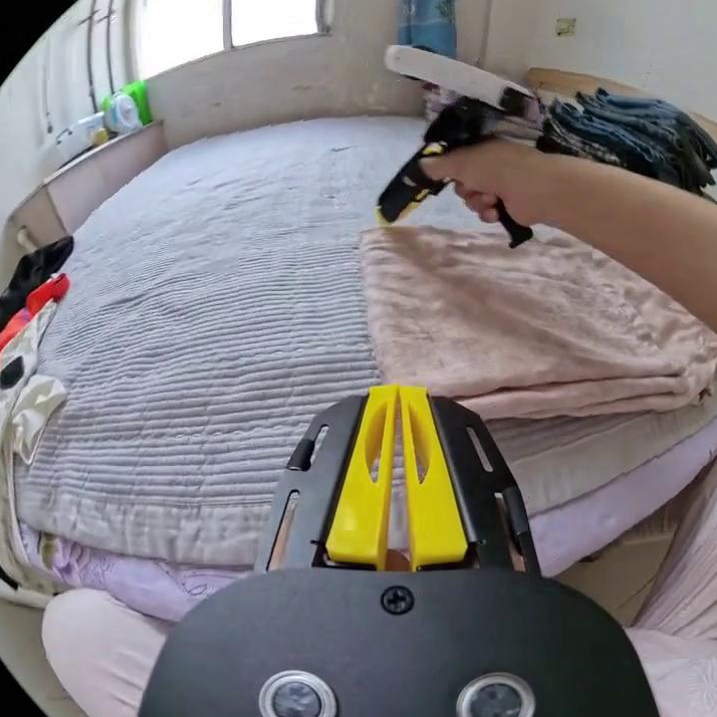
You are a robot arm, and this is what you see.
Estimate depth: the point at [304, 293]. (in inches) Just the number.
14.8
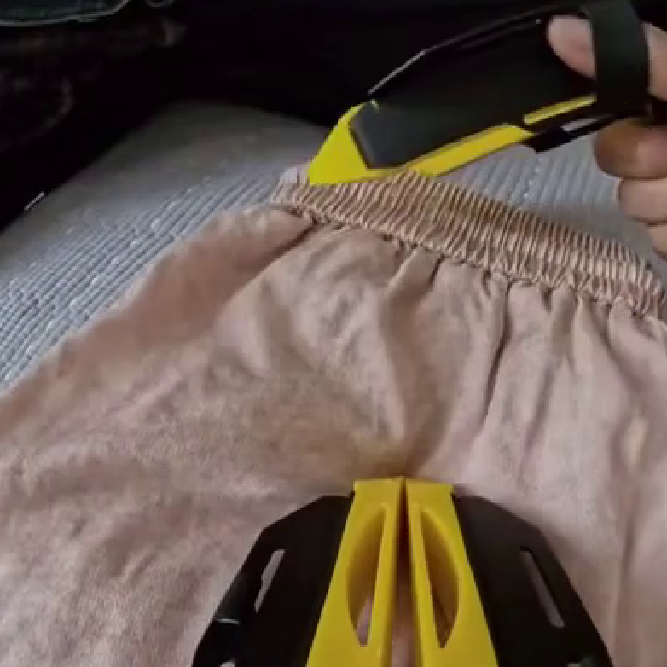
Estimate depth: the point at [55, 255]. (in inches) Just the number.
14.0
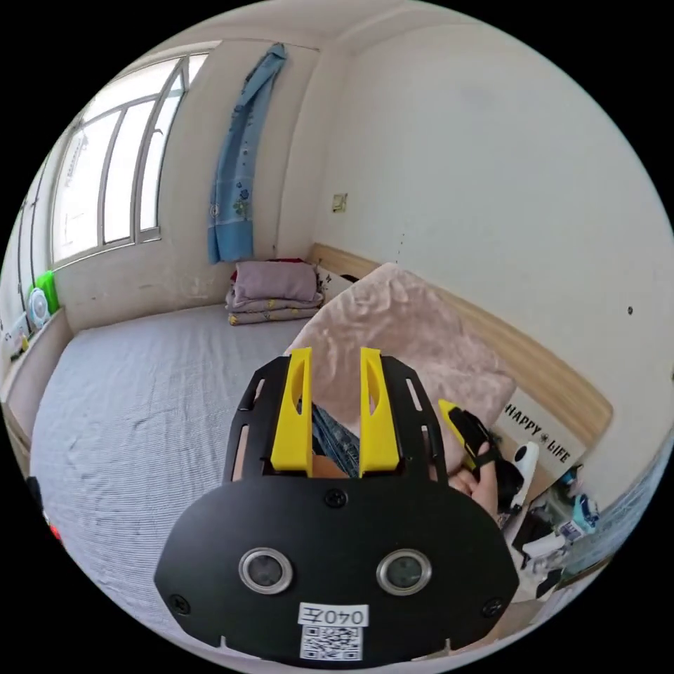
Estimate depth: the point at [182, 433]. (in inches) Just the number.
26.1
